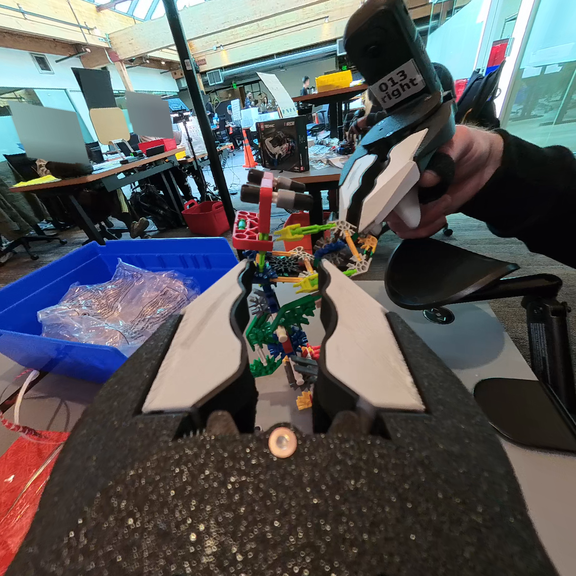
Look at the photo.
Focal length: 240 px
Question: Compute the depth of point (440, 477) in camera coordinates.
Answer: about 4.6 cm

Question: Which of the two, point (141, 207) or point (236, 374), is further from the camera?
Answer: point (141, 207)

Question: How far off is point (440, 477) from point (515, 337)?
Answer: about 143.6 cm

